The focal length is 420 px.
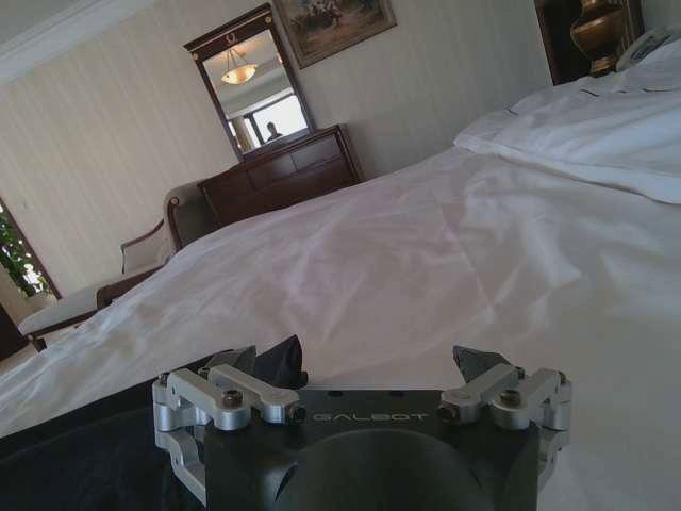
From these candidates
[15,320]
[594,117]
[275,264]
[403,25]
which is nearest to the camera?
[594,117]

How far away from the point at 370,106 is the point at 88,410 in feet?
10.453

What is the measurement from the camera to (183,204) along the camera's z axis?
301.1 centimetres

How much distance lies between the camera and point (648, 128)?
449mm

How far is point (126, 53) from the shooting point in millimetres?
3365

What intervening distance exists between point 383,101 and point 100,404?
3.194m

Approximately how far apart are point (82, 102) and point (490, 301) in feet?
13.583

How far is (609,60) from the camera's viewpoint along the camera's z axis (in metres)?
1.865

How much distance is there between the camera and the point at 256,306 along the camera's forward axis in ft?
1.956

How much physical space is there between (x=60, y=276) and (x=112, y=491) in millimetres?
4546

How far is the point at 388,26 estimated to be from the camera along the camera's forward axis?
3081mm

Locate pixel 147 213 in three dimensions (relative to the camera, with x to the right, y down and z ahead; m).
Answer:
(-1.710, -0.416, 3.779)

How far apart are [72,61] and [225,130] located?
1.413m

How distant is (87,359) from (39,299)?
5.363 meters

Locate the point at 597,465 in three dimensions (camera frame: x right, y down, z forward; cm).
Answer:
(11.6, 9.1, 18.2)

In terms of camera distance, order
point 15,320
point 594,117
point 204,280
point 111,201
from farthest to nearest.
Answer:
1. point 15,320
2. point 111,201
3. point 204,280
4. point 594,117

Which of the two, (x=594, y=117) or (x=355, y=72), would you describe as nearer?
(x=594, y=117)

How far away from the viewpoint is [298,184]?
3071mm

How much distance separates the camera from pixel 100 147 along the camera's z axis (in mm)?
3635

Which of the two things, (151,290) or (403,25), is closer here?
(151,290)

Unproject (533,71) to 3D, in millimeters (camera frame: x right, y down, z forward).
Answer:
(1471, -1390, 3061)

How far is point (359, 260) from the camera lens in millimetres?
612

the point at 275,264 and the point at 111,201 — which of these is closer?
the point at 275,264
